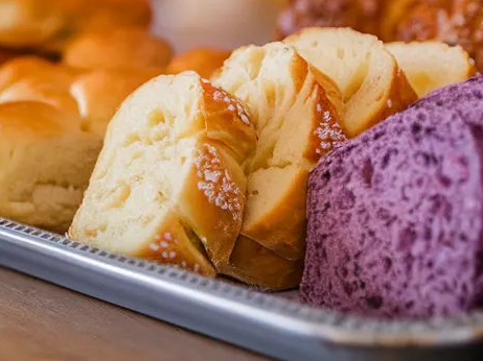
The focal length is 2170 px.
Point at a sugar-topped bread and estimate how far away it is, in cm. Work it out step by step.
Location: (280, 146)
Opposite edges: (277, 279), (282, 44)
Apparent span = √((282 − 277)² + (279 − 44)²) = 235 px
Actual span ≈ 10.3 cm
Depth = focal length × actual span / apparent span = 2170 × 10.3 / 235 = 95.1 cm
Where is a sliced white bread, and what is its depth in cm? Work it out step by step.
Location: (170, 175)
Opposite edges: (136, 257), (207, 81)
Apparent span = √((207 − 136)² + (257 − 81)²) = 190 px
Actual span ≈ 8.2 cm
Depth = focal length × actual span / apparent span = 2170 × 8.2 / 190 = 93.7 cm
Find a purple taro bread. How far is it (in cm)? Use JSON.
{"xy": [405, 216], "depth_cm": 86.2}
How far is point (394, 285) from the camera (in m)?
0.86
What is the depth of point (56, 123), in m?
1.03
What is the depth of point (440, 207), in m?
0.85
